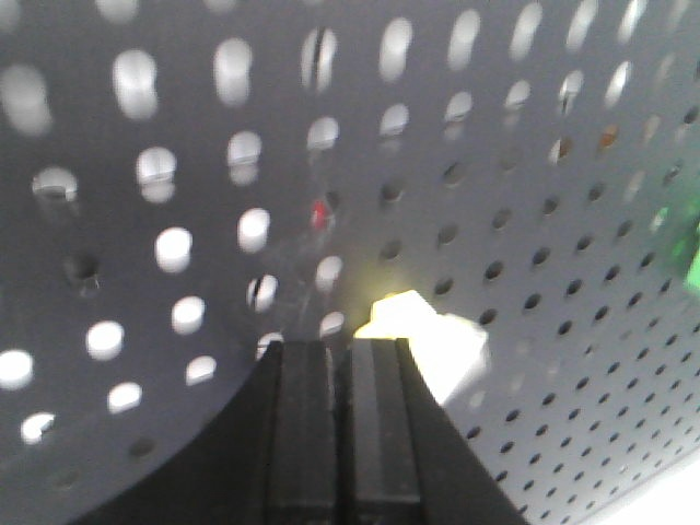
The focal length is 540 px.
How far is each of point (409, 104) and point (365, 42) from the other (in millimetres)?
17

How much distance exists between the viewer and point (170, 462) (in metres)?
0.07

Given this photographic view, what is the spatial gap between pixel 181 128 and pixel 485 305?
102 mm

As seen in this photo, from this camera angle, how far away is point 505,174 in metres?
0.14

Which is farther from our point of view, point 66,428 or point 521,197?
point 521,197

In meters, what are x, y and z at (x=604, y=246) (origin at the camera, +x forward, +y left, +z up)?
(0.156, -0.077, -0.002)

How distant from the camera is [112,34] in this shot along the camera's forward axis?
0.09m

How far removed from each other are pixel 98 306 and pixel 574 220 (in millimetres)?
130

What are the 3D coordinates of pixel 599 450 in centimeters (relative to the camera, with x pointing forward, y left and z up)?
(23.7, -11.4, -9.1)

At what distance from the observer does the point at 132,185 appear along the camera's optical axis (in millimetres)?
101

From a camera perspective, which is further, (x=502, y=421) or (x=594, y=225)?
(x=502, y=421)

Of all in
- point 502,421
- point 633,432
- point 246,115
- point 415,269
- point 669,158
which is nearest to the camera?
point 246,115

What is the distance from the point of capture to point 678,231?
0.19 metres

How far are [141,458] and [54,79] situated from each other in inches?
3.52

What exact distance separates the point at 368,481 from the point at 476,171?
0.08 meters

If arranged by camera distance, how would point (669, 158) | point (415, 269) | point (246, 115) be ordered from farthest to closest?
point (669, 158)
point (415, 269)
point (246, 115)

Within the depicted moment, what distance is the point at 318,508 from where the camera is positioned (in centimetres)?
6.9

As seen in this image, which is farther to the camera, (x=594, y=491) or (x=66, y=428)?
(x=594, y=491)

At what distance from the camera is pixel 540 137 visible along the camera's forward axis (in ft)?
0.45

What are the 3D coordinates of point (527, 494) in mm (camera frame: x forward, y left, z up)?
(223, -78, -104)

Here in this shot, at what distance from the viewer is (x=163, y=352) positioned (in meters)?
0.12

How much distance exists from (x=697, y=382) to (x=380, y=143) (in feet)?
0.65

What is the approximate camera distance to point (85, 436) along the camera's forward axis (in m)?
0.12
